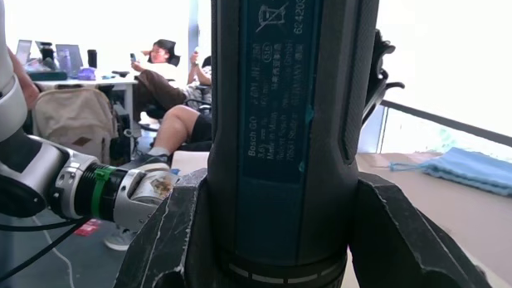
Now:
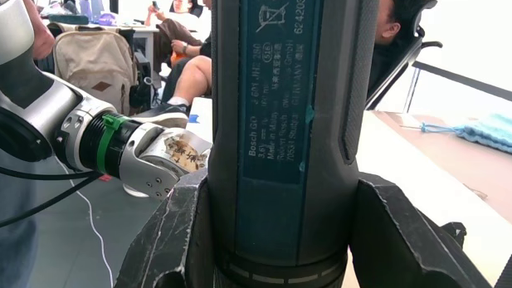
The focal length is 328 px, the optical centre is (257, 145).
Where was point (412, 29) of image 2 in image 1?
[376, 71]
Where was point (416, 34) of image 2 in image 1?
[380, 76]
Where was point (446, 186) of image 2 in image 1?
hidden
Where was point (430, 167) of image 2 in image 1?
hidden
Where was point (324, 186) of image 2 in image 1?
on the gripper
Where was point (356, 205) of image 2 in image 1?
on the gripper
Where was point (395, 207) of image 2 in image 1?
on the gripper
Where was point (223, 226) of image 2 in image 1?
on the gripper
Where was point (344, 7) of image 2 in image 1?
on the gripper
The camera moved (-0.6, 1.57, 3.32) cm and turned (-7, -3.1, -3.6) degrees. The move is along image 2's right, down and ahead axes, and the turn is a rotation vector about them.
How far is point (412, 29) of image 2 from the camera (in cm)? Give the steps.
Match in image 1: (376, 71)
Lens distortion: small
Corrected for the turn = (376, 71) rotated by (7, 3.1, 3.6) degrees = (407, 34)
Disparity in x = 407 - 412 = -5 px, too small to triangulate
Depth ≈ 108.9 cm
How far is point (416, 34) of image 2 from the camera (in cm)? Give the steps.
Match in image 1: (380, 76)
Lens distortion: small
Corrected for the turn = (380, 76) rotated by (7, 3.1, 3.6) degrees = (411, 40)
Disparity in y = 40 - 34 = 6 px, too small to triangulate
Depth ≈ 111.0 cm
